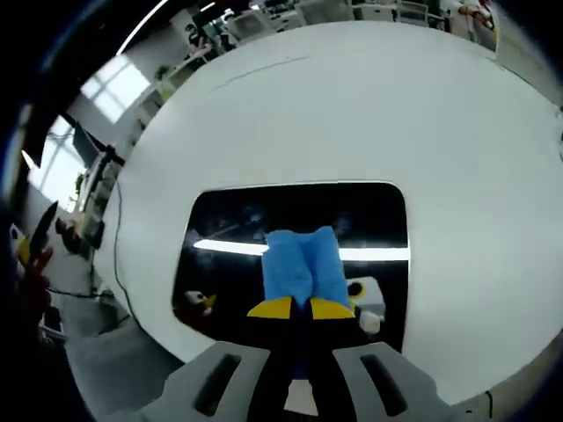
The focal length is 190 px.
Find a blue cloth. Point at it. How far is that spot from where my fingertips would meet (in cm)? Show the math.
Where the fingertips would meet: at (307, 290), depth ~ 12.8 cm
Blue cloth: at (302, 264), depth ~ 11.3 cm
Ahead = object depth - fingertip depth = 11.3 - 12.8 = -1.5 cm
Right of the fingertips ~ -0.5 cm
Down from the fingertips ~ -2.5 cm
Distance = sqrt(ahead**2 + right**2 + down**2) = sqrt((-1.5)**2 + (-0.5)**2 + (-2.5)**2) = 3.0 cm
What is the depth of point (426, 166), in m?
0.139
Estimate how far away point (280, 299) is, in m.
0.100
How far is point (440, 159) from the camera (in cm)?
13.6
